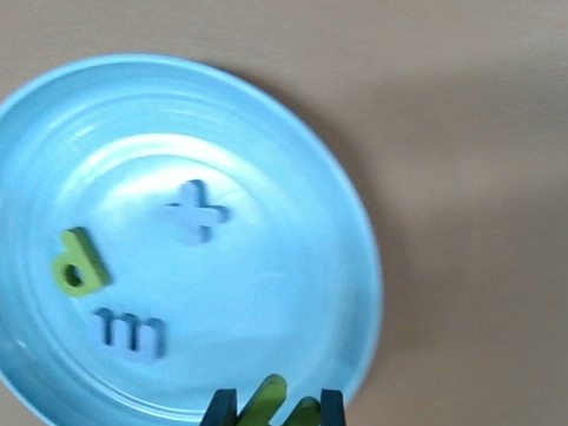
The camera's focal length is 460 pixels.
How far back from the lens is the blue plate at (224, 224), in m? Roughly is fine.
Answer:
0.21 metres
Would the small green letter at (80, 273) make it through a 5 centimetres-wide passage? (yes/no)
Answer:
yes
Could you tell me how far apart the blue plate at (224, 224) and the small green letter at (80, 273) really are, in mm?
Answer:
79 millimetres
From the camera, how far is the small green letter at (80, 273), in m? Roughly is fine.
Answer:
0.23 metres
